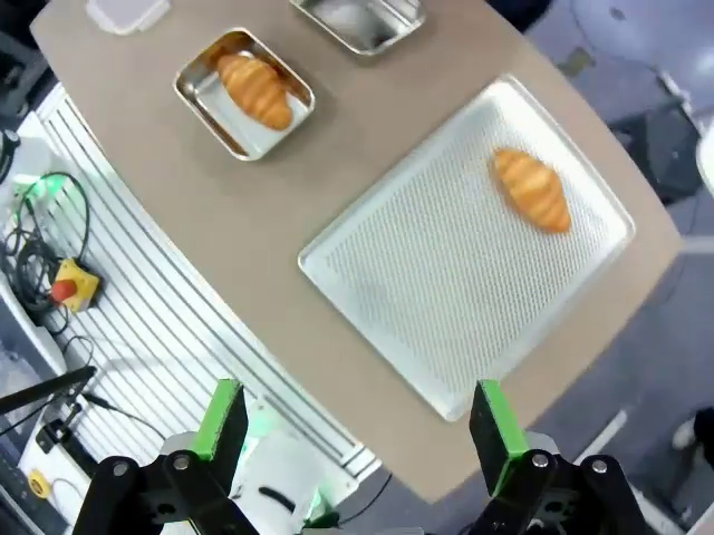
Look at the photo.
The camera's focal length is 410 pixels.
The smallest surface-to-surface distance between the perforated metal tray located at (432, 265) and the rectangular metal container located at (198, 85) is 0.129 metres.
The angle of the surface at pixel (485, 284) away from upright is 90°.
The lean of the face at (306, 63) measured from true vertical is 90°.
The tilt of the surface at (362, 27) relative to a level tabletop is 3°.
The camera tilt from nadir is 1°.
